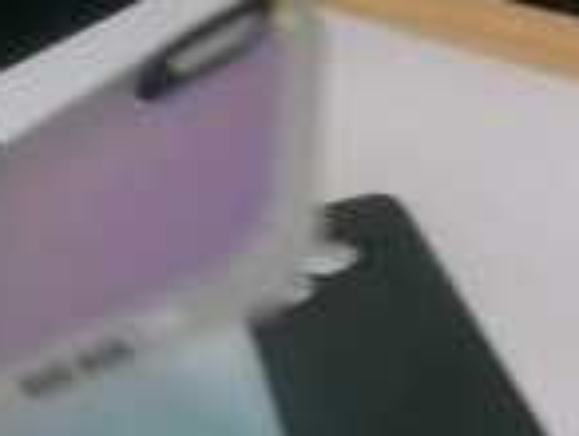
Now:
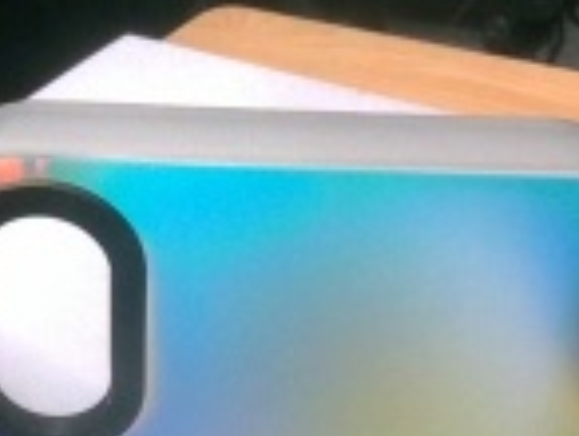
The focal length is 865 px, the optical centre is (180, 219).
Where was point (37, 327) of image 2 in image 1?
hidden
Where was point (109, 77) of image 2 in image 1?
[175, 9]
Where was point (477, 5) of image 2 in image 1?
out of view
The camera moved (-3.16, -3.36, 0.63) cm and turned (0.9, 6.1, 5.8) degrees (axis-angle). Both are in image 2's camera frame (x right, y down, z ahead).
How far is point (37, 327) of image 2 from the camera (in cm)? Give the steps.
Same point in image 1: hidden, so can't triangulate
Estimated depth ~ 39.5 cm
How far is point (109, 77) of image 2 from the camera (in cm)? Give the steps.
Same point in image 1: (175, 9)
Lens distortion: small
With the camera's turn undone = (175, 9) rotated by (-0.9, -6.1, -5.8) degrees = (62, 28)
Shift in y = 28 - 77 = -49 px
Pixels from centre = 28 - 219 = -191 px
Depth = (focal length * move down - pixels from centre * move ahead) / shift = (865 * (-3.36) - (-191) * 0.63) / (-49) = (-2906.4 - (-120.33)) / (-49) = -2786.07 / (-49) = 56.9 cm
